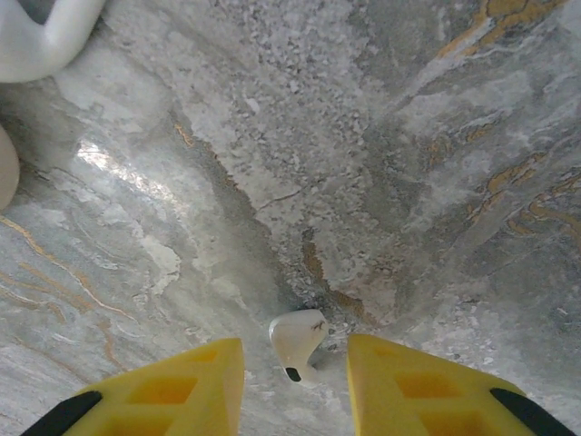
[request] depth of pixel [233, 44]
[reply] Approximately 6.9 cm.
[request] From where this photo was taken, how far away is pixel [500, 301]?
[reply] Approximately 9.9 cm.
[request] How far into the scene is pixel [174, 168], counting from the camera?
[reply] Approximately 8.2 cm.
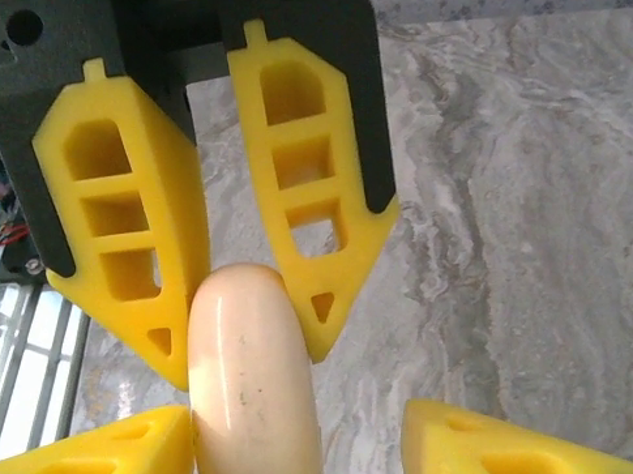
[request] depth of pixel [554, 451]
[reply] Approximately 7.2 cm.
[request] From where this photo was taken, how far away is pixel [219, 162]?
[reply] Approximately 50.6 cm.
[request] How far into the scene is pixel [444, 273], counting from the camera?
[reply] Approximately 42.5 cm.
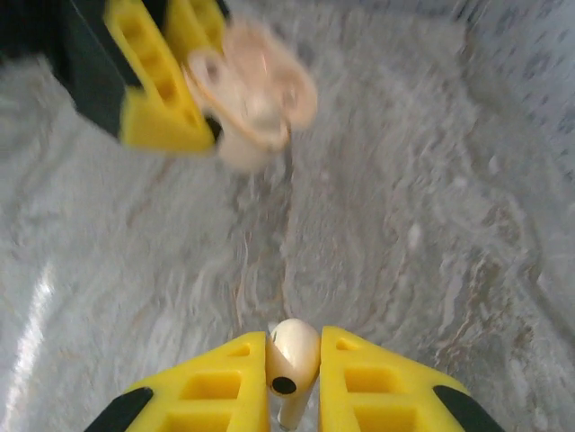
[request] depth of pixel [40, 153]
[reply] Approximately 33.7 cm.
[request] From where this photo was taken, how far away is pixel [339, 77]?
[reply] Approximately 48.5 cm.
[request] How far into the scene is pixel [555, 256], counting from the camera?
[reply] Approximately 39.2 cm.
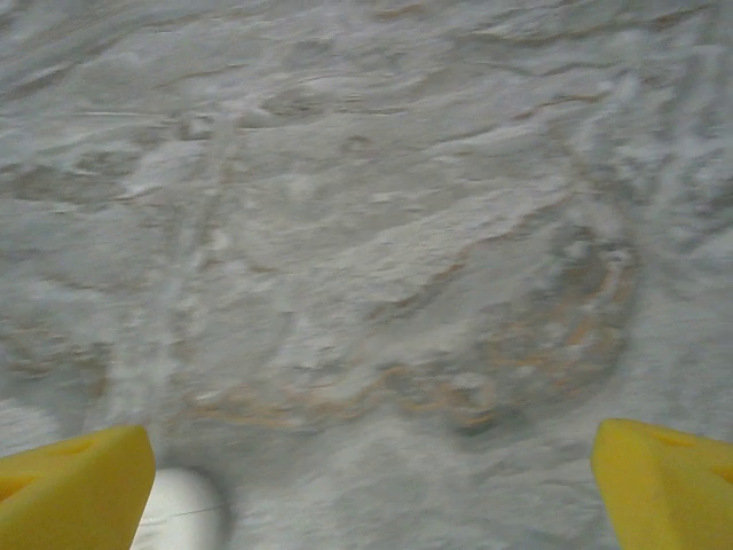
[request] depth of pixel [64, 481]
[reply] Approximately 6.9 cm.
[request] From where this photo was taken, how far away is pixel [148, 34]?
[reply] Approximately 31.3 cm.
[request] How far into the scene is pixel [593, 49], counting from the camera?
[reply] Approximately 22.0 cm.
